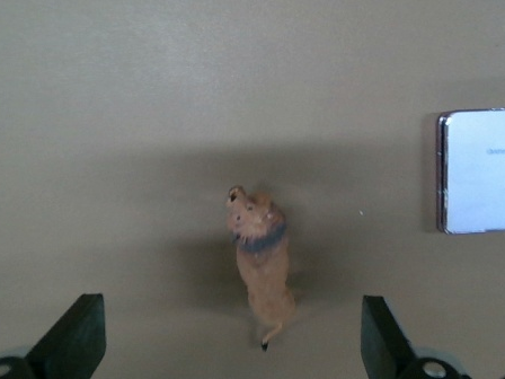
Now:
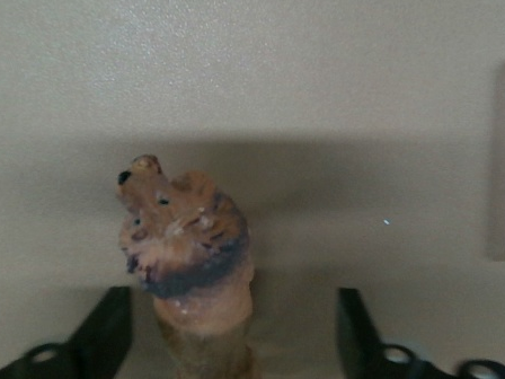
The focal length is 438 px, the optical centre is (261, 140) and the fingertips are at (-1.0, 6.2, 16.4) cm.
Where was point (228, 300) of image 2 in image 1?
[278, 254]
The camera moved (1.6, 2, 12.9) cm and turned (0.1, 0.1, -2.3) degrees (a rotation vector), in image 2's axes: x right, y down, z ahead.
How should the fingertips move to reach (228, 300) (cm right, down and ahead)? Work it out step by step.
Match in image 1: (278, 254)
Lens distortion: small
With the camera's turn undone = (278, 254) rotated by (-0.1, -0.1, 2.3) degrees = (273, 255)
Parallax in x = 273 − 228 = 45 px
Pixels from centre = 273 − 261 = 12 px
Depth = (focal length × move right − pixels from centre × move ahead) / parallax = (438 × 1.6 − 12 × 12.9) / 45 = (700.8 − 154.8) / 45 = 546 / 45 = 12.1 cm
Right of the camera = (x − centre x) × depth / focal length = (228 − 261) × 12.1 / 438 = -0.9 cm
Down from the camera = (y − centre y) × depth / focal length = (300 − 140) × 12.1 / 438 = 4.4 cm
From the fingertips = (right, down, depth) − fingertips = (-0.9, 4.4, 12.1) − (-1.0, 6.2, 16.4) = (0.1, -1.8, -4.3) cm
Between the fingers? no
